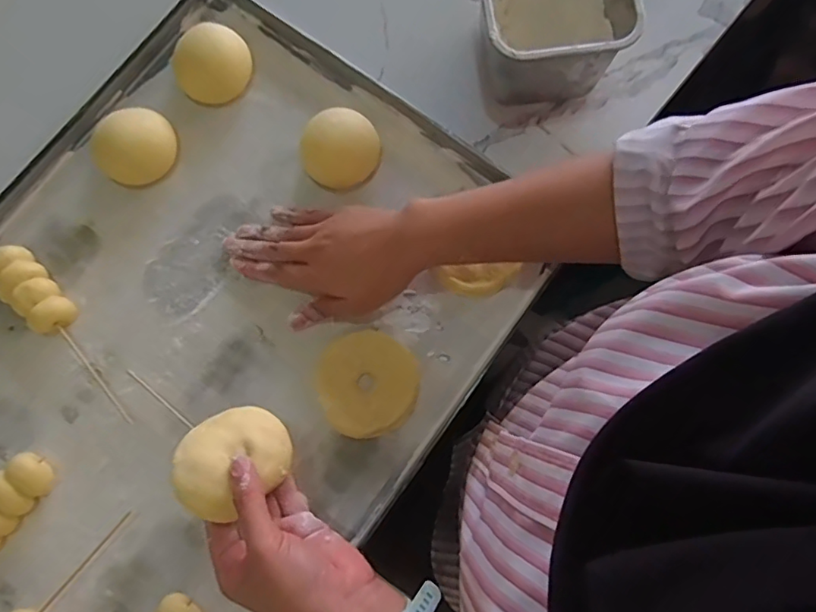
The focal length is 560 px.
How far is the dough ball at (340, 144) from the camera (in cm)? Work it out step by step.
Opposite edges: (340, 107), (340, 191)
Real size ≈ 7.2 cm
Size in pixels = 191 − 107 = 84 px
Distance = focal length × real size ÷ size in pixels = 560 × 7.2 ÷ 84 = 48.0 cm
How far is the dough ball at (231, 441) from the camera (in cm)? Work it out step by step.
Opposite edges: (178, 502), (280, 420)
Real size ≈ 8.6 cm
Size in pixels = √((280 − 178)² + (502 − 420)²) = 131 px
Distance = focal length × real size ÷ size in pixels = 560 × 8.6 ÷ 131 = 36.8 cm
